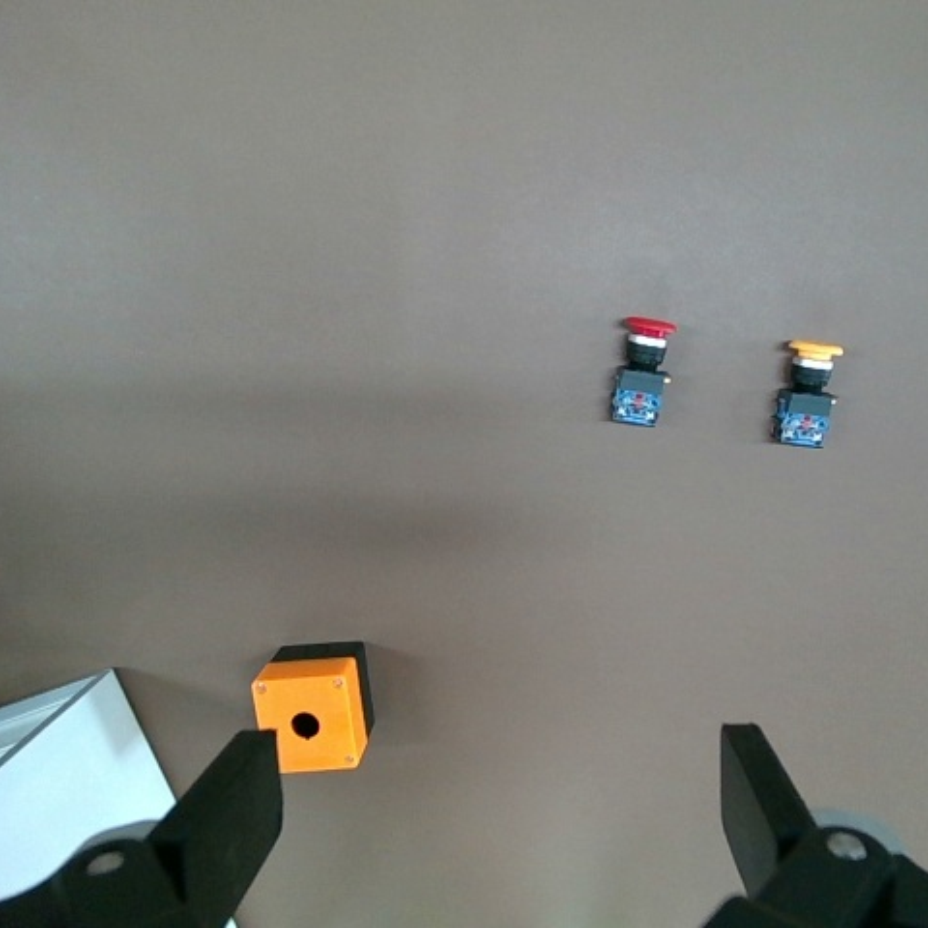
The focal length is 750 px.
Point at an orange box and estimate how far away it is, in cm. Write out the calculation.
Location: (310, 695)
Edge pixels: (308, 644), (317, 769)
Span in pixels = √((317 - 308)² + (769 - 644)²) = 125 px
True span ≈ 9.7 cm
Depth = focal length × true span / span in pixels = 750 × 9.7 / 125 = 58.2 cm
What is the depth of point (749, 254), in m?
0.559
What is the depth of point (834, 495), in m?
0.596
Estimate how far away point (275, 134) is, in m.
0.540
